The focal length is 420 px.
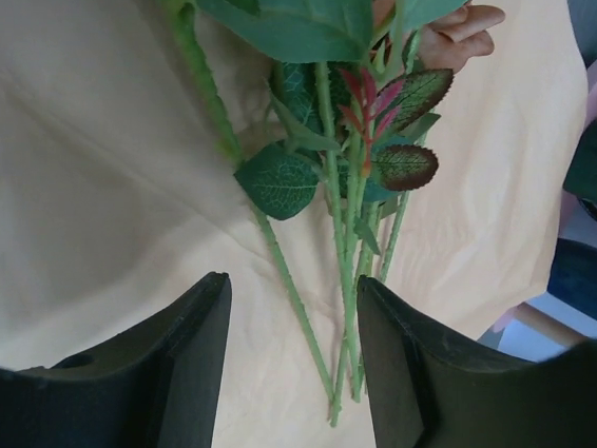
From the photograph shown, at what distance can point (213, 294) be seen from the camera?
12.4 cm

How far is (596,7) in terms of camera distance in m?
0.374

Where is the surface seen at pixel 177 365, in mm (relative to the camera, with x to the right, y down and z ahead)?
(-25, 29, 84)

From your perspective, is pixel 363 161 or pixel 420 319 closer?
pixel 420 319

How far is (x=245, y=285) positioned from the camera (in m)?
0.201

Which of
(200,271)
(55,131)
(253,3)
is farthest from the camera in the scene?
(200,271)

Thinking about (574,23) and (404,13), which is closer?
(404,13)

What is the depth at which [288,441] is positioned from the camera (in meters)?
0.319

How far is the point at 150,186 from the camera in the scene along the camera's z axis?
0.144 metres

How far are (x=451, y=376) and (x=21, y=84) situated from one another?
12.0 centimetres

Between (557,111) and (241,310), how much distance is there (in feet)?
0.986

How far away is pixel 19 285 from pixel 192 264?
2.44 inches

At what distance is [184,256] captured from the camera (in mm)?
168

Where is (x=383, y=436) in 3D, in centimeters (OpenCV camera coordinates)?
(2.2, 5.5, 10.4)

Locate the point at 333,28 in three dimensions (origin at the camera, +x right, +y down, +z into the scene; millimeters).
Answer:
(8, -45, 96)

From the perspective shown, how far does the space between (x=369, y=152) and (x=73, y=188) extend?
0.312ft

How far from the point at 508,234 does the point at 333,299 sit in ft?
0.678

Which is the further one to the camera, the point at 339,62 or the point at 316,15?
the point at 339,62

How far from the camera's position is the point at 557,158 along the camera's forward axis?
355 millimetres

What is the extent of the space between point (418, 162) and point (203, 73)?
0.261ft

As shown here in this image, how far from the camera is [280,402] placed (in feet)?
0.917

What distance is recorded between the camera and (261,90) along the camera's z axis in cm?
15.9

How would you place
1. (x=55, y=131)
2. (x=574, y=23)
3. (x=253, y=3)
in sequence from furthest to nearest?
1. (x=574, y=23)
2. (x=55, y=131)
3. (x=253, y=3)
